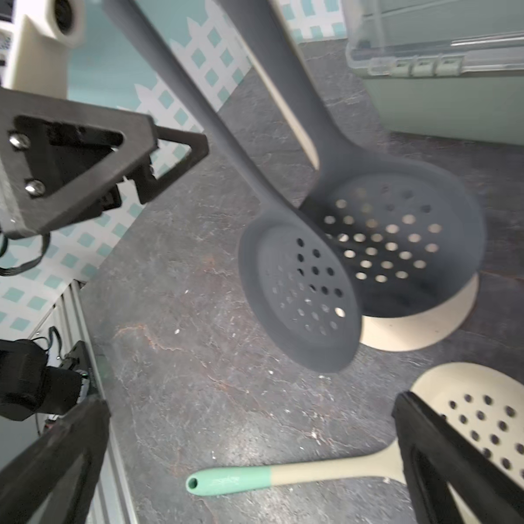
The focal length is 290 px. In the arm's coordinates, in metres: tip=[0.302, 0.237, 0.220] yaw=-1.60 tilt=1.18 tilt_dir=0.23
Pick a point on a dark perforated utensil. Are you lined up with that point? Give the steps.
Dark perforated utensil: at (399, 215)
Spot straight below the gripper: (387, 461)
Gap right in the picture ≈ 0.064 m
Gap up in the picture ≈ 0.103 m
Picture right, in the arm's axes = (cos(yaw), sin(yaw)) = (cos(-1.60), sin(-1.60)) = (-0.029, -1.000)
Picture up, in the arm's axes = (-sin(yaw), cos(yaw)) = (1.000, -0.029)
Move = gap right × picture right + gap up × picture up = 0.064 × (-0.029, -1.000) + 0.103 × (1.000, -0.029) = (0.101, -0.067) m
Goal = tip + move = (0.302, 0.237) + (0.101, -0.067) = (0.403, 0.170) m
Length of the move = √(0.101² + (-0.067)²) = 0.121 m
Lined up (within 0.02 m)? 0.121 ≥ 0.02, so no
